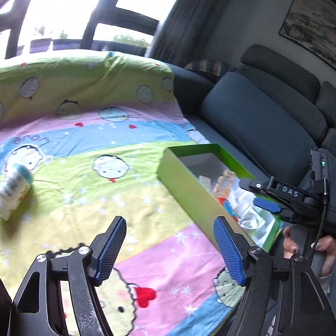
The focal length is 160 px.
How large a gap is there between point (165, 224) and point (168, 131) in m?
0.354

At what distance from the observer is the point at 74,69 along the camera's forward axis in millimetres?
399

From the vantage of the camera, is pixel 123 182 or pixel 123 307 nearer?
pixel 123 307

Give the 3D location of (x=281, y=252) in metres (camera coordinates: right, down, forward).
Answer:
(0.339, 0.246, 0.335)

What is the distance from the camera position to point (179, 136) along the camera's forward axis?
21.33 inches

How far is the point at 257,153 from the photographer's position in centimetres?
67.7

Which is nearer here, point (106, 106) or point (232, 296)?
point (232, 296)

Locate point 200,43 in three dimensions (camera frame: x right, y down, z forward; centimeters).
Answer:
(28.1, -111.5, 108.5)

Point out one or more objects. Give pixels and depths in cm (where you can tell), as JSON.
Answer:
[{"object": "small white bottle", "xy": [12, 190]}, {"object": "blanket", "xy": [95, 145], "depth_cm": 35.9}]

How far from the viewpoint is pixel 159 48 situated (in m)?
0.918

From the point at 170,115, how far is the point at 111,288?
0.622 meters

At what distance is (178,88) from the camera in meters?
0.710

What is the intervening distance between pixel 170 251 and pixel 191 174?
0.449ft

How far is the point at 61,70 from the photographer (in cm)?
36.6

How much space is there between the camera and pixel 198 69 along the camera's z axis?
0.920 m

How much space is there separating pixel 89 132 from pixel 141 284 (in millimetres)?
380

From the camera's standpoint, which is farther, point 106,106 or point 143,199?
point 106,106

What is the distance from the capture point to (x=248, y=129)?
694 millimetres
